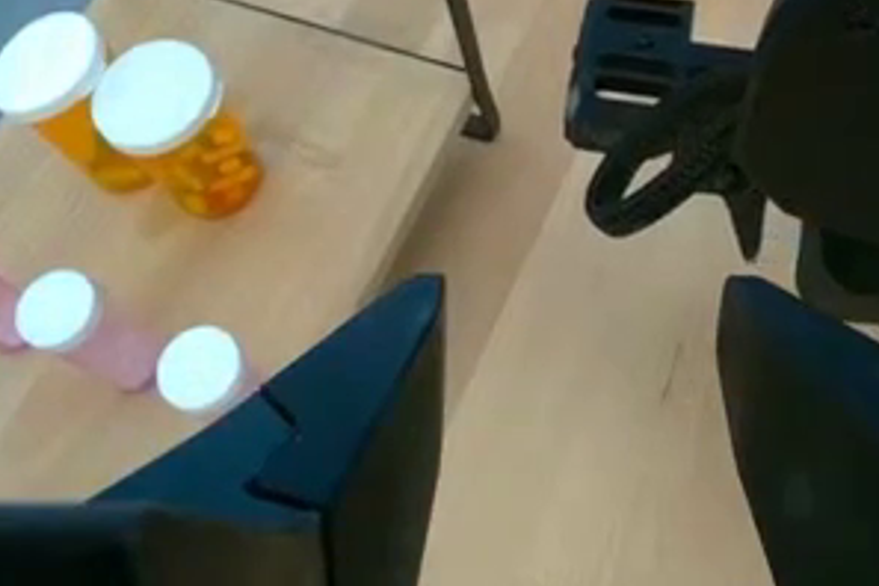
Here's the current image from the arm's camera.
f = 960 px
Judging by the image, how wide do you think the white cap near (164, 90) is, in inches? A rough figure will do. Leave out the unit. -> 2
